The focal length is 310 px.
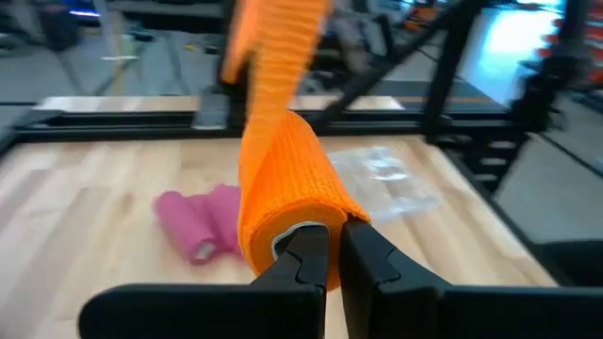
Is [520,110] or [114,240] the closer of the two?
[114,240]

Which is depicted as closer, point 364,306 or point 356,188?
point 364,306

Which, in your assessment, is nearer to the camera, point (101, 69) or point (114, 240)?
point (114, 240)

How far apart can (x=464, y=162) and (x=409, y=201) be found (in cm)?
28.9

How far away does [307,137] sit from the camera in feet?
0.48

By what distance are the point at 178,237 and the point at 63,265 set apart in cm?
12.8

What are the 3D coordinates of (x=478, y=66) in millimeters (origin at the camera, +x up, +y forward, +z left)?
(1247, 3557, -2047)

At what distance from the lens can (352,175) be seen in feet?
1.61

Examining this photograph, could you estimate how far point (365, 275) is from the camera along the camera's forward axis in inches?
2.63

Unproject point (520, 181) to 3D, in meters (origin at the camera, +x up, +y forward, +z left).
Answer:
(-0.057, 1.933, -1.384)

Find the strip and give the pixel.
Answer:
(272, 56)

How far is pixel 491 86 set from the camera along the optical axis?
308.5 centimetres

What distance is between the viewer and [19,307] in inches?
11.49

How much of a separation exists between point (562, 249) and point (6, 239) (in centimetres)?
73.1

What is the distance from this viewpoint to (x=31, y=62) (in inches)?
121.00

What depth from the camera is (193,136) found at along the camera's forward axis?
543mm

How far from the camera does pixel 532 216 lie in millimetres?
1677

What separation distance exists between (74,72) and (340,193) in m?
3.73
